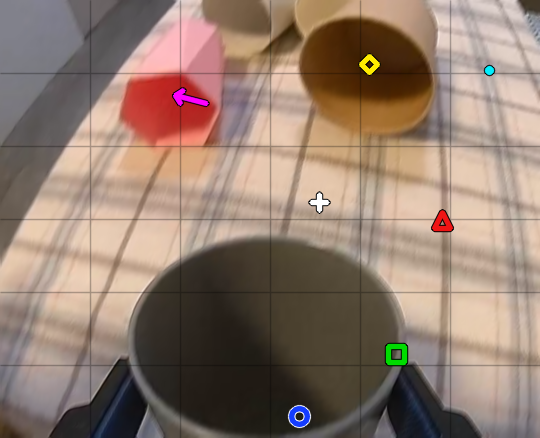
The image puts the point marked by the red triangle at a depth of 9 inches.
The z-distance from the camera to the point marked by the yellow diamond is 13 inches.
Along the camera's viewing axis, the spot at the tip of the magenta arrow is 10 inches out.
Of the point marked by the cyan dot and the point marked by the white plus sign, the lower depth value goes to the point marked by the white plus sign.
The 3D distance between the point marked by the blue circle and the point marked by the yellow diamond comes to 11 inches.
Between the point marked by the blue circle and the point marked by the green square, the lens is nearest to the point marked by the green square.
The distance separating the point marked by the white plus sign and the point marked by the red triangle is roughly 3 inches.
